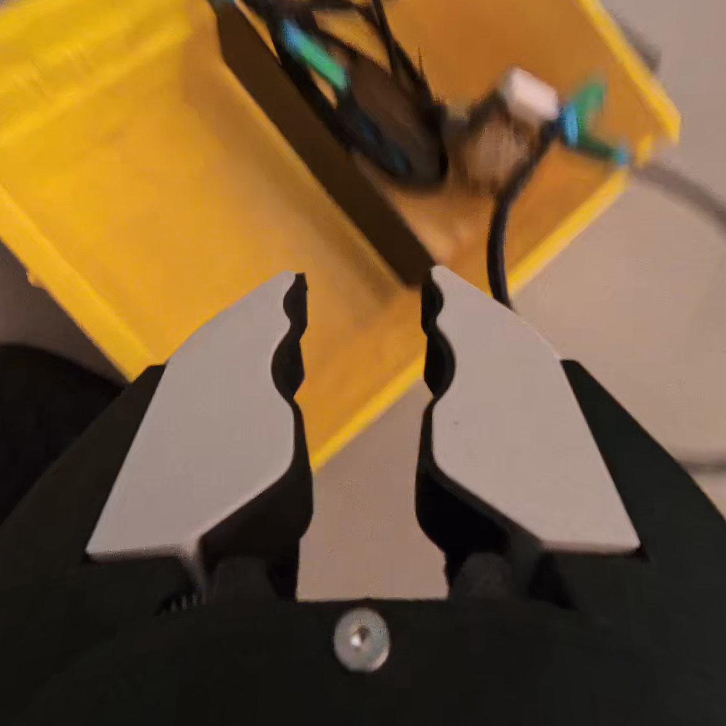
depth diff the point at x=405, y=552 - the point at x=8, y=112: 12.3 centimetres
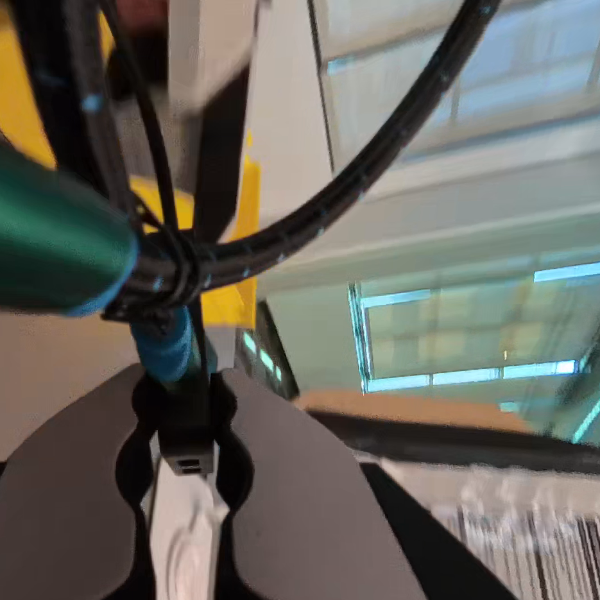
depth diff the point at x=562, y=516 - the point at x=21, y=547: 39.7 centimetres
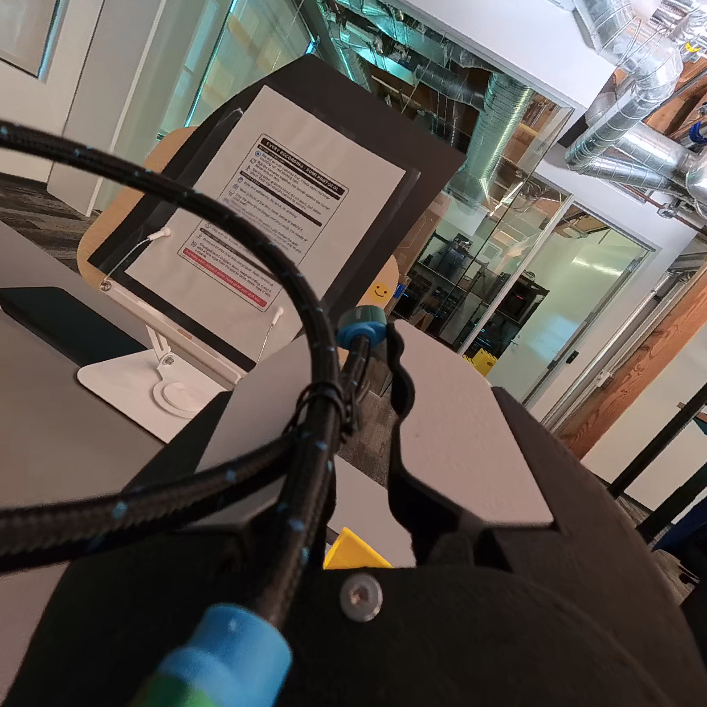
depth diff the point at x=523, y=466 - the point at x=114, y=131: -266.9 centimetres
